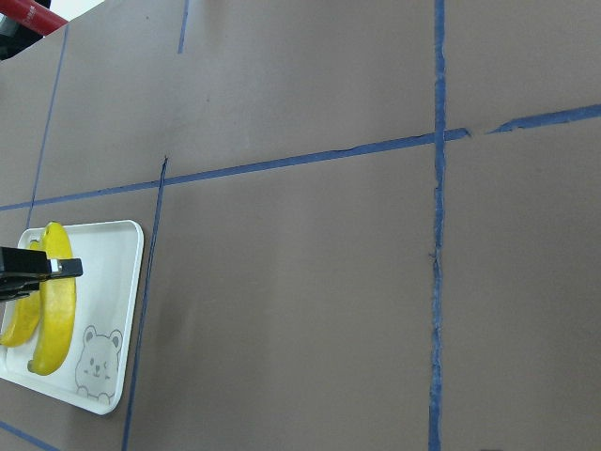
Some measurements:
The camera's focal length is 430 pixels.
The estimated depth of the spot at <153, 379> from the camera is 22 inches.
A string stretched from the spot at <225, 156> to the spot at <113, 344> would measure 12 inches.
Between the spot at <431, 117> and the spot at <82, 78>, the distance is 28 inches.
The Euclidean distance from the spot at <113, 348> to the spot at <153, 379> measures 4 inches.
In this photo, of the spot at <225, 156> and the spot at <431, 117>, the one closer to the camera is the spot at <431, 117>.
The depth of the spot at <473, 360> is 14 inches.
The distance between the lens and the spot at <113, 344> is 24 inches.
